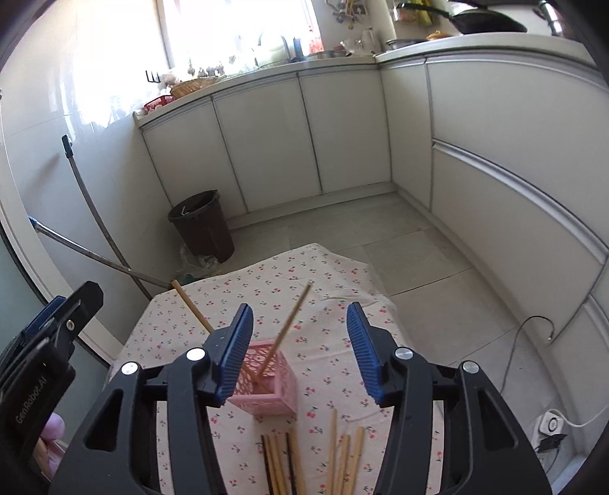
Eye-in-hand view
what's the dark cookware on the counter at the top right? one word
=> pan
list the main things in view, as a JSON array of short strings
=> ["gripper fingers", "patterned tablecloth", "pink basket", "wooden sticks", "black sticks", "dark trash bin", "white cabinets", "countertop", "frying pan", "window", "tiled floor", "power cord"]
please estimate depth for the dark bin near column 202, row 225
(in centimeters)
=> Roughly 92 cm from the viewpoint.
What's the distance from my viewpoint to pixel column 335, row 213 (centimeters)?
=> Approximately 121 cm.
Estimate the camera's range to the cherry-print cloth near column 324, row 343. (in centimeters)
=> 36 cm.
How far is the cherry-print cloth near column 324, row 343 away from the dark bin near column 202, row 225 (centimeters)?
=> It comes to 76 cm.
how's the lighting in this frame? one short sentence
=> Bright daylight from the window overexposes the top of the frame, while the rest is evenly lit.
